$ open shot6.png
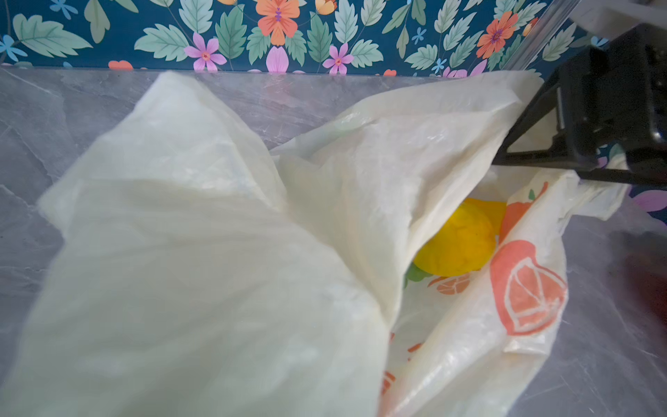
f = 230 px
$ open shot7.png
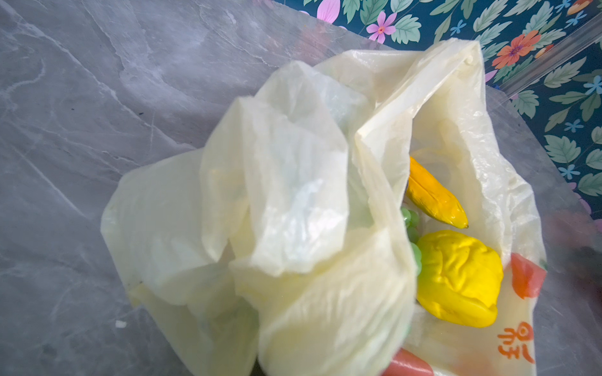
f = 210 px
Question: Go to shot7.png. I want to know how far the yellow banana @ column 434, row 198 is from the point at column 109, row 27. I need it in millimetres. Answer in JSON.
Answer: {"estimate_mm": 339}

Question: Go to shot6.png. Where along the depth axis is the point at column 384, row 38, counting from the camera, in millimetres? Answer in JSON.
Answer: {"estimate_mm": 459}

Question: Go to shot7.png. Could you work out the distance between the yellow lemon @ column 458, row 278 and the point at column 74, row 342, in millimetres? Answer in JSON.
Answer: {"estimate_mm": 249}

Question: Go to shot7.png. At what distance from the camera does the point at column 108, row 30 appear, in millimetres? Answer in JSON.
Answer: {"estimate_mm": 193}

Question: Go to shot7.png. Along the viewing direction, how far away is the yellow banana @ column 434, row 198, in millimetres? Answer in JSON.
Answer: {"estimate_mm": 197}

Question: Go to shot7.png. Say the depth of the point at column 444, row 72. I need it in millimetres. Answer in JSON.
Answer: {"estimate_mm": 155}

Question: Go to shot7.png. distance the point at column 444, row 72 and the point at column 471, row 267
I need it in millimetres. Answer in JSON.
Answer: {"estimate_mm": 135}

